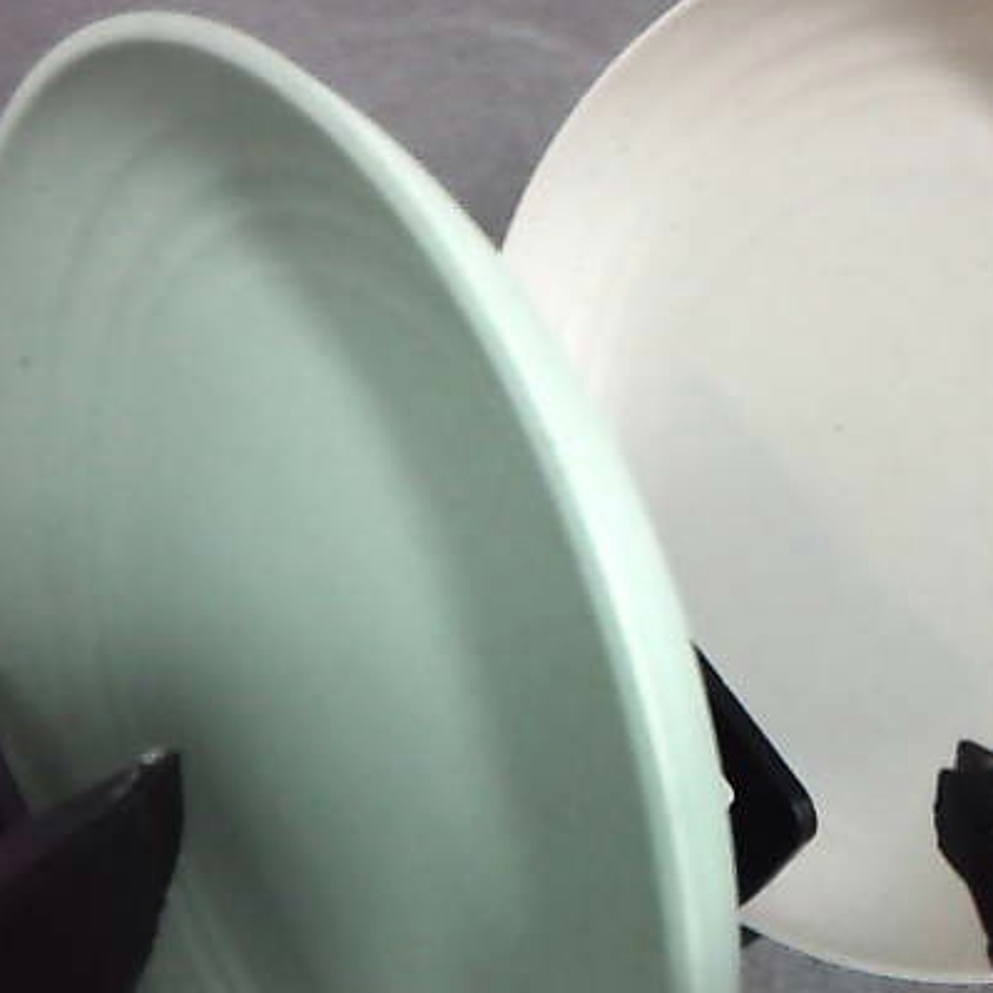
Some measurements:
What horizontal direction, left or right, takes the green plate at pixel (329, 680) to the cream-white plate at pixel (974, 434) in this picture? right
Does the green plate at pixel (329, 680) need to move down or up in the image so that it reaches the cream-white plate at pixel (974, 434)? up
